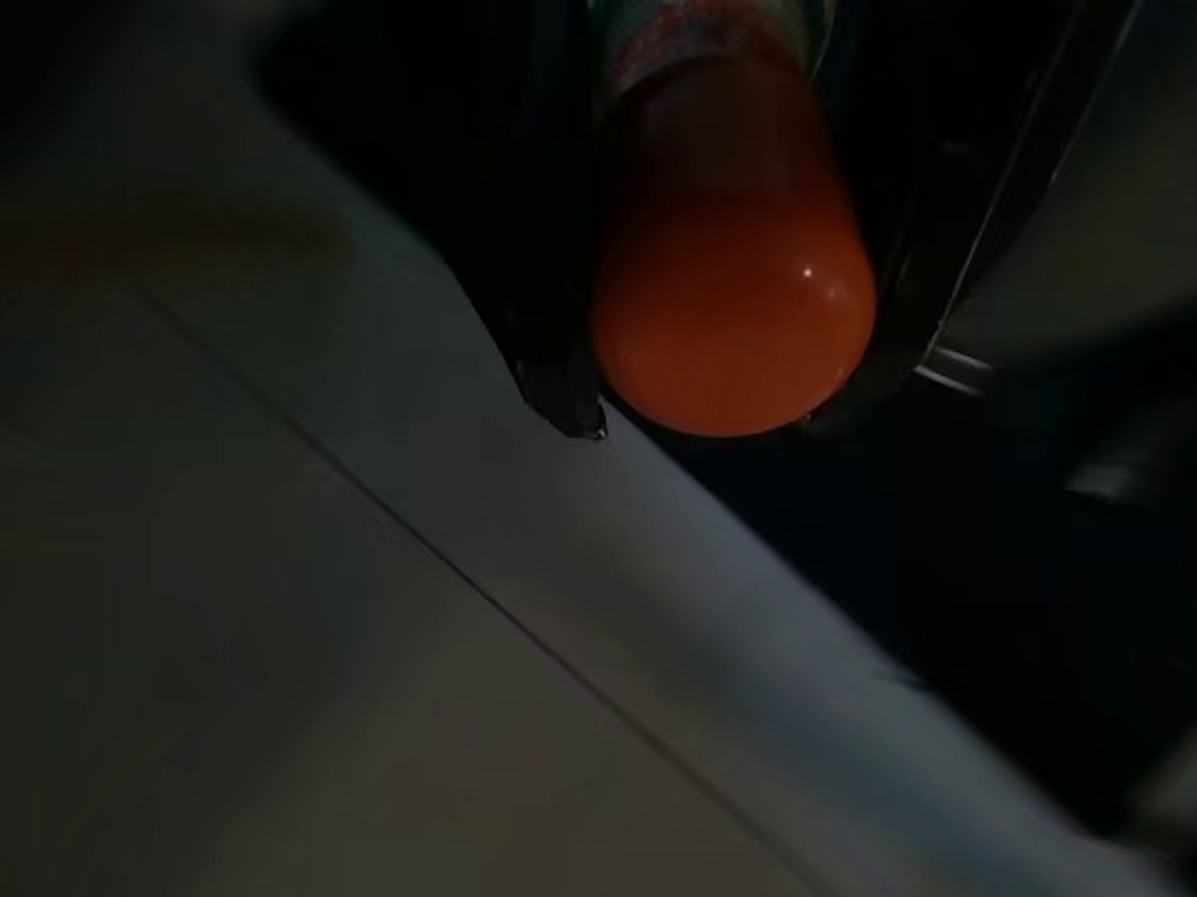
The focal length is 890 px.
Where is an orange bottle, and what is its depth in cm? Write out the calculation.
Position in the image: (734, 289)
Edges: (605, 217), (854, 217)
Apparent size = 854 - 605 = 249 px
Actual size ≈ 2.1 cm
Depth = focal length * actual size / apparent size = 890 * 2.1 / 249 = 7.5 cm
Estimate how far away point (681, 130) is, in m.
0.076
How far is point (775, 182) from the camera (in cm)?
7.0
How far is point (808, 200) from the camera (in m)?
0.070
